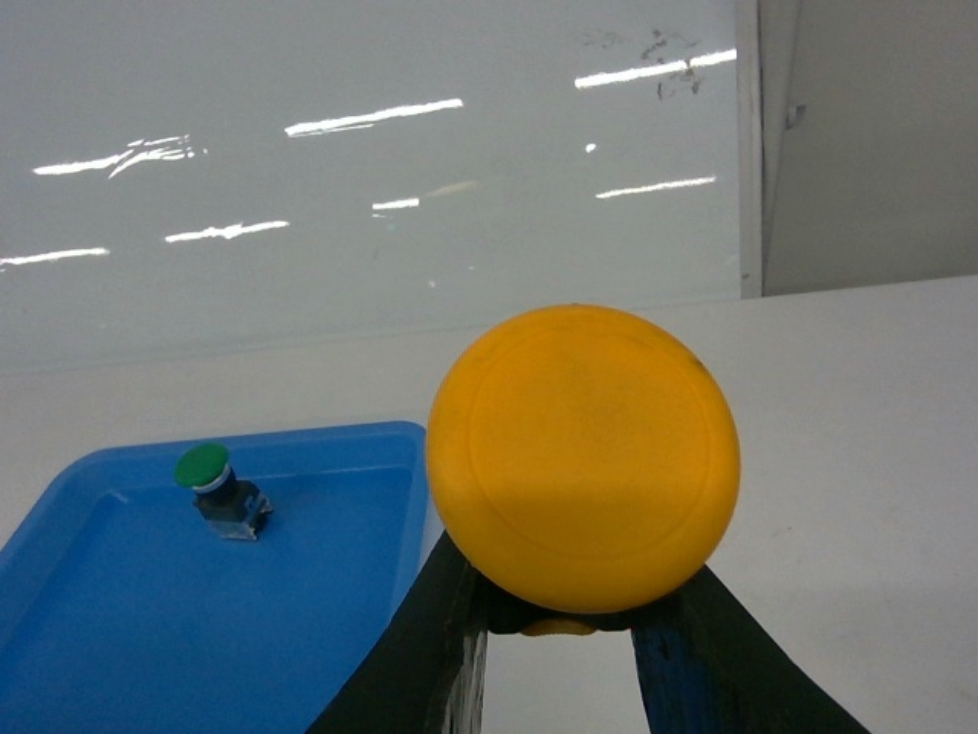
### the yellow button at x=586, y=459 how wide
36 mm

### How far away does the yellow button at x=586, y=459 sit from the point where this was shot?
69 mm

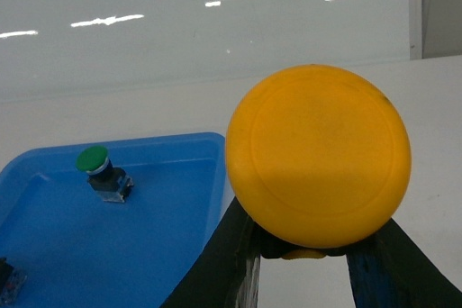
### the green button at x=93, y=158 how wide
39 mm

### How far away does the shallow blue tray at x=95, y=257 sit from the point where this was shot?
405 mm

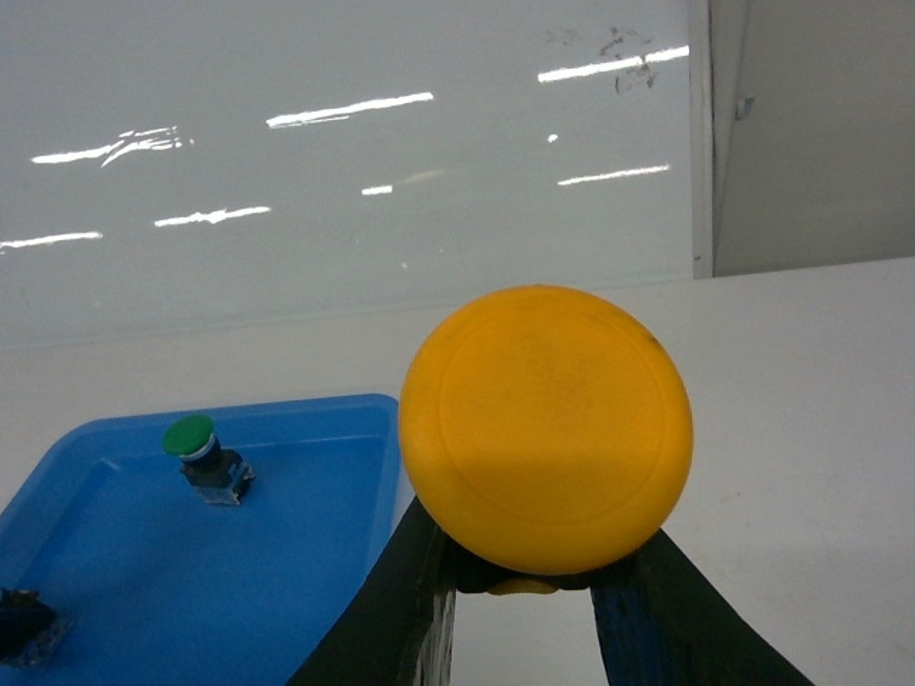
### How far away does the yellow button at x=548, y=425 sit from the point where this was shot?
69 mm

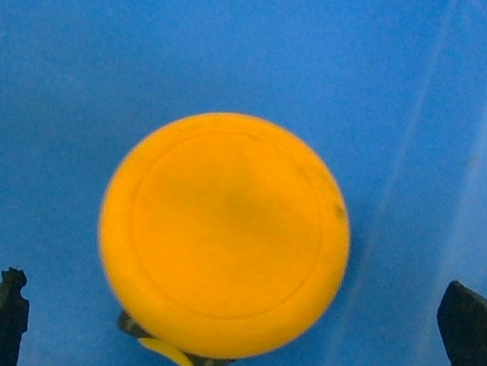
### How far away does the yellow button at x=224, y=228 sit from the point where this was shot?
79 mm

